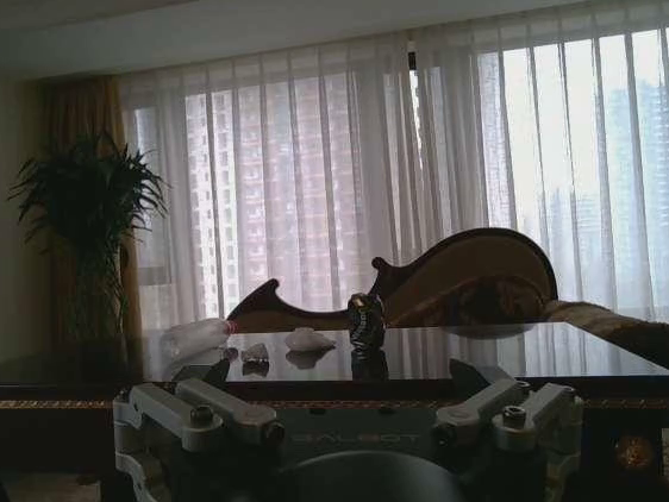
measured depth of the surface at (x=660, y=88) - 2.68 metres
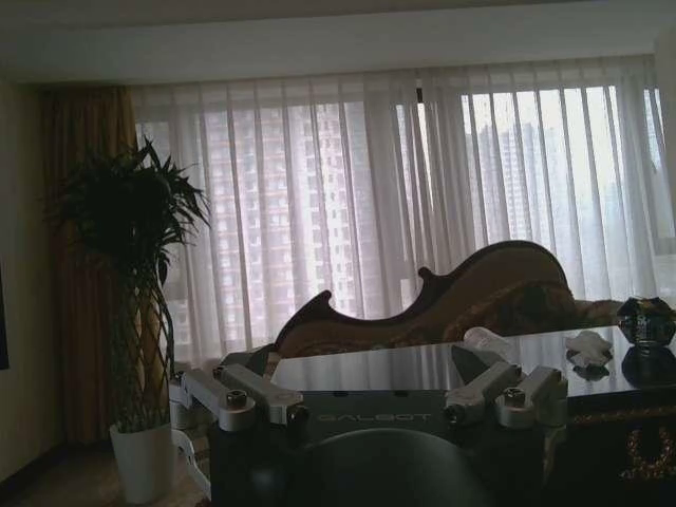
measured depth of the surface at (x=20, y=373) - 2.29 metres
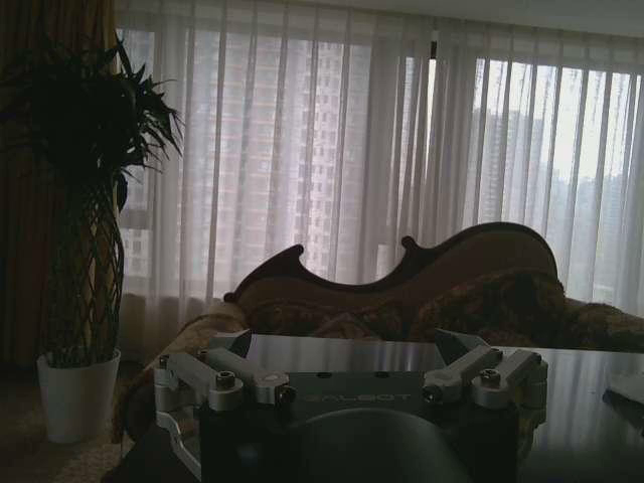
measured depth of the surface at (x=409, y=136) - 2.55 metres
